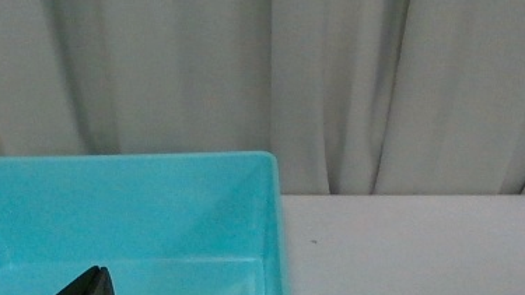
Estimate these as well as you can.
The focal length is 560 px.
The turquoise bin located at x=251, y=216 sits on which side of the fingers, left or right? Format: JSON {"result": "left"}
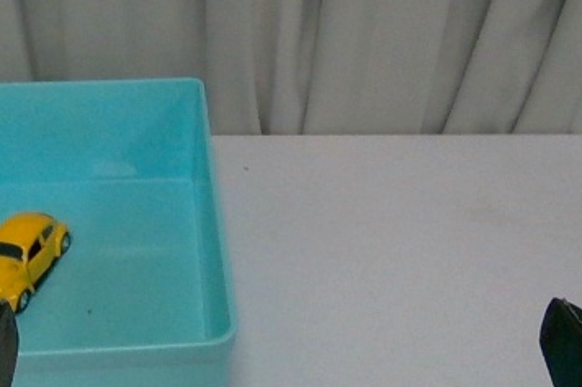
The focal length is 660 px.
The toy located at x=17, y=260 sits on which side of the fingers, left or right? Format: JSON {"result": "left"}
